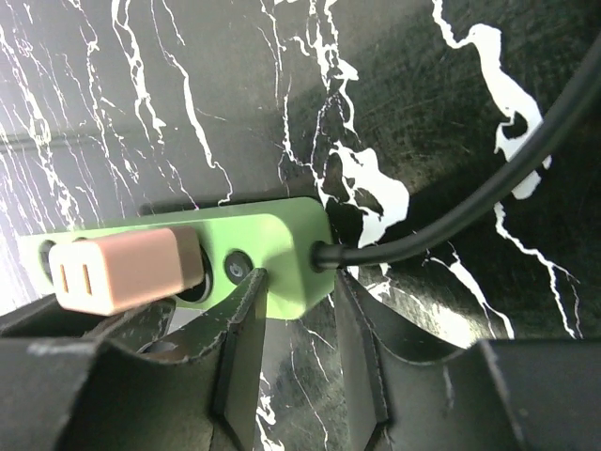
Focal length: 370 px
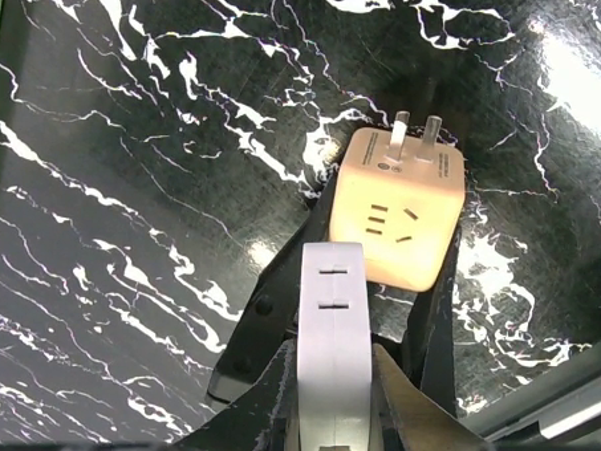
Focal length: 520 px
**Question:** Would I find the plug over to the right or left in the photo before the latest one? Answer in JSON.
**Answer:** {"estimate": "left"}

